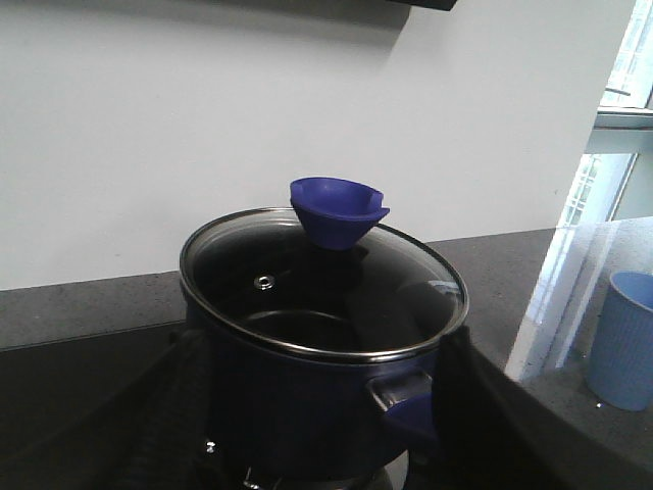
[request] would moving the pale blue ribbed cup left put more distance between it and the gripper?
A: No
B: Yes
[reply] A: No
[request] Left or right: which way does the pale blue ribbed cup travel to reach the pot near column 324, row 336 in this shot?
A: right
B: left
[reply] B: left
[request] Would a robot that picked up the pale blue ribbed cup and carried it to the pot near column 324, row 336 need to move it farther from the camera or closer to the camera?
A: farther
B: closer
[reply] B: closer
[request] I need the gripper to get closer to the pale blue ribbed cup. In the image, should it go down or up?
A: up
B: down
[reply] B: down
